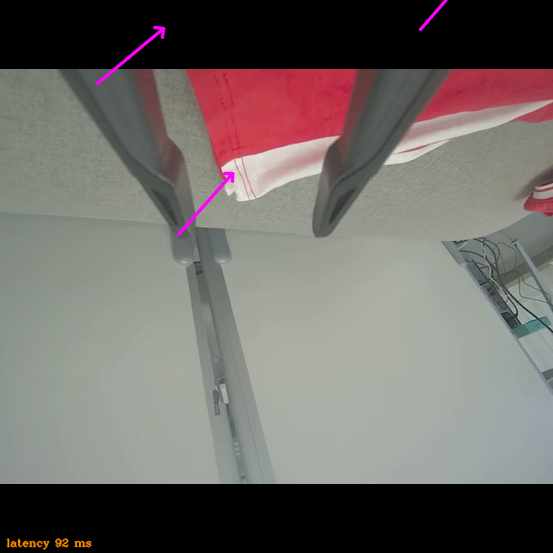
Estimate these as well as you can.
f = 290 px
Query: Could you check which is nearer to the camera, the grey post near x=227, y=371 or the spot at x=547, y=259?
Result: grey post near x=227, y=371
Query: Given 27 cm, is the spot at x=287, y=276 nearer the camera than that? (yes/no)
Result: no
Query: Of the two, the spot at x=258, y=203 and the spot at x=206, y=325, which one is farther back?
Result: spot at x=206, y=325
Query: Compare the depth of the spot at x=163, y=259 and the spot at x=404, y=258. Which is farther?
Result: spot at x=404, y=258
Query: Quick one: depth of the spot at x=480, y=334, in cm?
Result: 90.9
